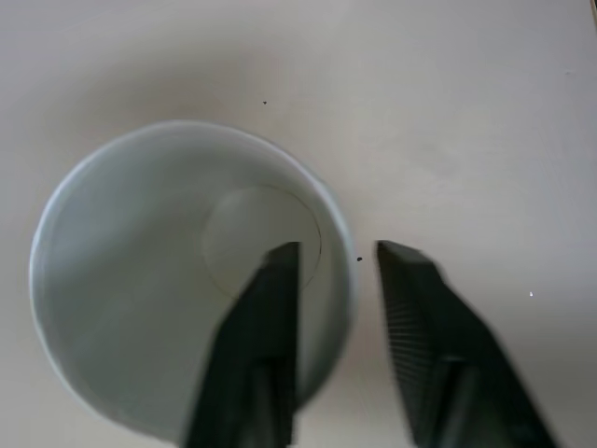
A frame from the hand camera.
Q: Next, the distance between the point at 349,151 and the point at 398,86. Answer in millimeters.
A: That's roughly 36mm.
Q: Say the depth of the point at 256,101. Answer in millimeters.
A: Roughly 168mm.
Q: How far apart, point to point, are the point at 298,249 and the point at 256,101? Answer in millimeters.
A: Straight line: 100mm.
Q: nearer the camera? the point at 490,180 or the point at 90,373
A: The point at 90,373.
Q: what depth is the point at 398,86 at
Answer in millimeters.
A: It's 161mm away.
